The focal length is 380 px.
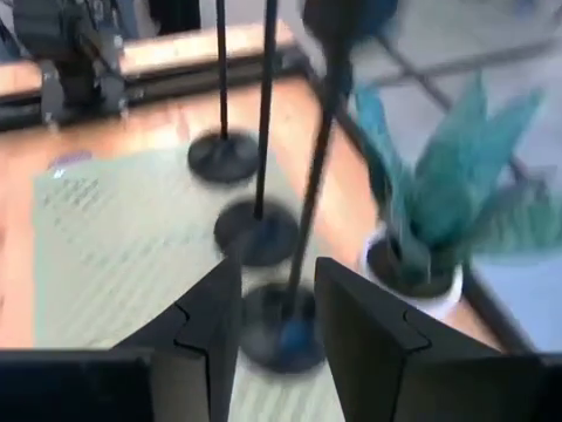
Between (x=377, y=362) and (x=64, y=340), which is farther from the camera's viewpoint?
(x=64, y=340)

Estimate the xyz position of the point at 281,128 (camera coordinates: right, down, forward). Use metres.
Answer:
(0.000, -0.126, 0.583)

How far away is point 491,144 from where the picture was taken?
0.932ft

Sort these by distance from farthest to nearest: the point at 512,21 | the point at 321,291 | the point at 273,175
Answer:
the point at 512,21 → the point at 273,175 → the point at 321,291

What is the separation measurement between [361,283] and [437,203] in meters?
0.236

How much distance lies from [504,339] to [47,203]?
54.4 cm

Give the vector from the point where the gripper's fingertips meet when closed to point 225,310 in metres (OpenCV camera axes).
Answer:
(-0.011, 0.001, -0.037)

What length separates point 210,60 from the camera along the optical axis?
64.7cm

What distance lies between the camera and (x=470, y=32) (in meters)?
2.547

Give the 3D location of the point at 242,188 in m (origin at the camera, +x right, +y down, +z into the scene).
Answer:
(-0.034, -0.020, 0.329)

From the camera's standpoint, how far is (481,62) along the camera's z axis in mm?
2334

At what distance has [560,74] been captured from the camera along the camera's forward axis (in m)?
2.322

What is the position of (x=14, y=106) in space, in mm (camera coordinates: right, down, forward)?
(-411, -162, 546)

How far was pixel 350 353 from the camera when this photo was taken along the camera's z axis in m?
0.081

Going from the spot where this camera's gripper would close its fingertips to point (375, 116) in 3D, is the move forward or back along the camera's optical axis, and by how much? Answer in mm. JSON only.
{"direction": "forward", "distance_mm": 165}

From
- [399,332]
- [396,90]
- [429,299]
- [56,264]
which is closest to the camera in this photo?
[399,332]

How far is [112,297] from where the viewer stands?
0.396 meters

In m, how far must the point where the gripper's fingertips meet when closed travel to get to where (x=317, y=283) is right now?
0.011

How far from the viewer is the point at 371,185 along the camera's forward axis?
31.3cm

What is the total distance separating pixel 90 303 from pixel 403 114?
187.4cm

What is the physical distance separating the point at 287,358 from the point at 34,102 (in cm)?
56.4

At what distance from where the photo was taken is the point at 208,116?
587 mm

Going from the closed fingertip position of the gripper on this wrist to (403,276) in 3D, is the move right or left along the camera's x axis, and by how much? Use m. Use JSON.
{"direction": "right", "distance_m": 0.107}

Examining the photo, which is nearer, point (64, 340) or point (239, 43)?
point (64, 340)

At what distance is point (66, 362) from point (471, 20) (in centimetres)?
319.0

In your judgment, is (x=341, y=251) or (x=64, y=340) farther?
(x=341, y=251)

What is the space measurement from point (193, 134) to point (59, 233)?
0.234m
